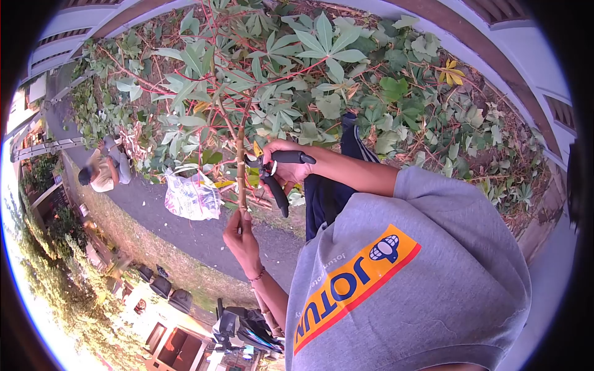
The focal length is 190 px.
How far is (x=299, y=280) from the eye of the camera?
0.325 m

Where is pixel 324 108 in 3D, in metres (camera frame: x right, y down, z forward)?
(0.201, -0.484, 1.101)

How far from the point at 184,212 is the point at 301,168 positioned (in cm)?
150.6

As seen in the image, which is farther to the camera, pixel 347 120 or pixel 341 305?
pixel 347 120

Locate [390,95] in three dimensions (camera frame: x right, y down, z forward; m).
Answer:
(0.564, -0.525, 0.897)

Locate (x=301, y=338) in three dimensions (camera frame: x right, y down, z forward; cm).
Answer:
(1.2, 21.2, 20.2)

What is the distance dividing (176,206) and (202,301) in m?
3.115

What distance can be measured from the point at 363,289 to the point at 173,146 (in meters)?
0.667

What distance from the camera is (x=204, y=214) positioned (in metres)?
1.542

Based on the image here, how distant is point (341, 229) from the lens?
0.317 metres

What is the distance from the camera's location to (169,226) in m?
2.037

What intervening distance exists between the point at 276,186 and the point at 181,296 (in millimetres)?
3899

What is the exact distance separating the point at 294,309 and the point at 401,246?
21.4cm

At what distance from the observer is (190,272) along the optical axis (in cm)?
261.2

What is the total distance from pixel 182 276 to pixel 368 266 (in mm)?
3791

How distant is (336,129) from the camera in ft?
3.891

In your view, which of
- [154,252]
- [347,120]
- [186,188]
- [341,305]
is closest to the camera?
[341,305]

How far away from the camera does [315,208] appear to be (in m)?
0.516

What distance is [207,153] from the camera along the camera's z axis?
28.22 inches

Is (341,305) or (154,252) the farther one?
(154,252)

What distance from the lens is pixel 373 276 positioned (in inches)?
7.56

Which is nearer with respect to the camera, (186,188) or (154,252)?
(186,188)

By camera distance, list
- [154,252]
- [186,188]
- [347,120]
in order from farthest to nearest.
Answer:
[154,252] > [186,188] > [347,120]
